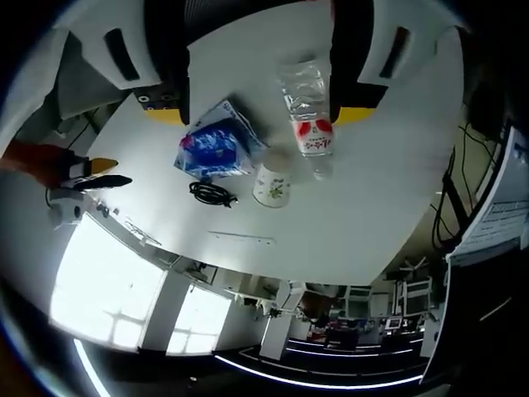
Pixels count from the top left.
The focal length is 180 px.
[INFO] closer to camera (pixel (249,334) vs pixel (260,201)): pixel (260,201)
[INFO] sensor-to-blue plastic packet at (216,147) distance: 29.1 cm
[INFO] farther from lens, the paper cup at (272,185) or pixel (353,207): pixel (353,207)
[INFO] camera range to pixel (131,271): 201.5 cm
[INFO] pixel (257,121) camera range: 26.1 cm
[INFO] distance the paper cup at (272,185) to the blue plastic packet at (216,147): 11.7 cm
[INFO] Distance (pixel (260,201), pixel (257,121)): 14.3 cm
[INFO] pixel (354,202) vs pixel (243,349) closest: pixel (354,202)
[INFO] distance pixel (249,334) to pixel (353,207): 661.1 cm
